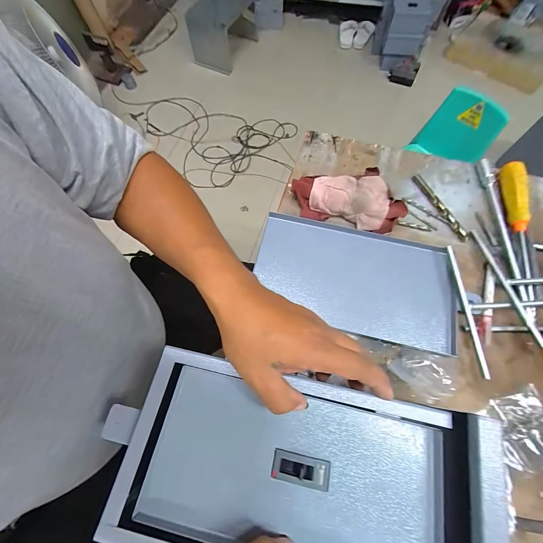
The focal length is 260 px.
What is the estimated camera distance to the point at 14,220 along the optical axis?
0.567 ft

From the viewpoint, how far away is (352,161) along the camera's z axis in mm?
468

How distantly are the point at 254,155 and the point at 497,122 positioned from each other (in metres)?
0.967

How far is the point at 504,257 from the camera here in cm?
40.0

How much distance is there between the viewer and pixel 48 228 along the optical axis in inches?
7.77

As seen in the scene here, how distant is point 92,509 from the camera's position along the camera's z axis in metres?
0.355

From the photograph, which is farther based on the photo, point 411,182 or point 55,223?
point 411,182

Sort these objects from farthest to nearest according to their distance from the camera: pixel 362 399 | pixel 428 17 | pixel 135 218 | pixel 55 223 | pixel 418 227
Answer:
pixel 428 17 → pixel 418 227 → pixel 135 218 → pixel 362 399 → pixel 55 223

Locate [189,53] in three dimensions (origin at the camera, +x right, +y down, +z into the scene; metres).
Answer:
(-0.610, -1.625, 1.936)

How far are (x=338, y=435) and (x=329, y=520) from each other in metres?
0.065

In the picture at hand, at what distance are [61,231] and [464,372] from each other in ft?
1.573

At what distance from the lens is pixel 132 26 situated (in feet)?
6.536

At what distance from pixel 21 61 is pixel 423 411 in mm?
425

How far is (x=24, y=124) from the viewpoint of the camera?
0.185 meters

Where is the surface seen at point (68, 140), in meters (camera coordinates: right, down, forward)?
(-0.170, -0.110, 0.217)

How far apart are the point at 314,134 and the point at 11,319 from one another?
1.644ft

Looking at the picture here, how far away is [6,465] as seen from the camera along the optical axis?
186 millimetres

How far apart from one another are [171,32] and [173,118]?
1.033m

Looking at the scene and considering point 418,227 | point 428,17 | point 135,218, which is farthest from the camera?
point 428,17

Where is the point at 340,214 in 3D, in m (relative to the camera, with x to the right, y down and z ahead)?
(0.111, -0.092, 0.418)

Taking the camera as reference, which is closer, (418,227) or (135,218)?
(135,218)

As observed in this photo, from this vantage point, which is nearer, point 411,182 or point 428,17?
point 411,182

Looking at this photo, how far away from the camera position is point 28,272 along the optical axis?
183 mm
